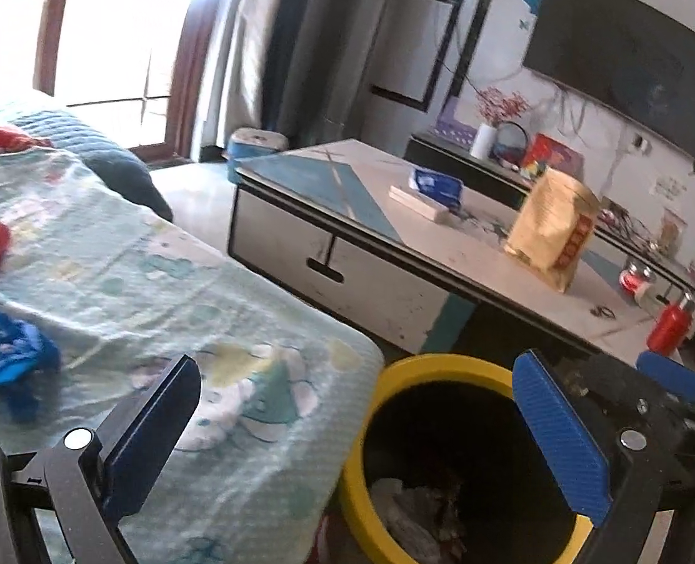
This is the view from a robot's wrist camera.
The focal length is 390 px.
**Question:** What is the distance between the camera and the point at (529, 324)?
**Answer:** It's roughly 717 mm from the lens.

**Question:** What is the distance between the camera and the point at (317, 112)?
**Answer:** It's roughly 2162 mm from the lens.

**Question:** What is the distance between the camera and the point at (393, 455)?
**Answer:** It's roughly 456 mm from the lens.

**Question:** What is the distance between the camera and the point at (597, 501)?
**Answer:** It's roughly 58 mm from the lens.

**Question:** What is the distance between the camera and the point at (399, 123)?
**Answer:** It's roughly 2321 mm from the lens.

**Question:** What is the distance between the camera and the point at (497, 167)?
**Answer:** It's roughly 1893 mm from the lens.

